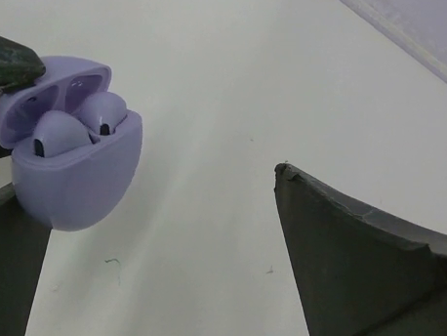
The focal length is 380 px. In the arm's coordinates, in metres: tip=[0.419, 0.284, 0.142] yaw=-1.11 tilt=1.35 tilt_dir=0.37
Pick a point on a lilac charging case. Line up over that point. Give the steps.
Lilac charging case: pixel (78, 160)
Spot straight below the gripper: (98, 228)
Gap right in the image ≈ -0.038 m
Gap up in the image ≈ -0.011 m, ignoring height (the point only appears above the landing spot because of the viewpoint)
Image right, in the arm's axes = (cos(yaw), sin(yaw)) = (cos(-1.11), sin(-1.11)) = (0.445, -0.896)
Image up, in the arm's axes = (-sin(yaw), cos(yaw)) = (0.896, 0.445)
Move = gap right × image right + gap up × image up = -0.038 × (0.445, -0.896) + (-0.011) × (0.896, 0.445) = (-0.027, 0.029) m
Target = tip + move = (0.419, 0.284) + (-0.027, 0.029) = (0.392, 0.313) m
Length of the move = √((-0.027)² + 0.029²) = 0.040 m
Lined up already (within 0.02 m)? 0.040 ≥ 0.02, so no
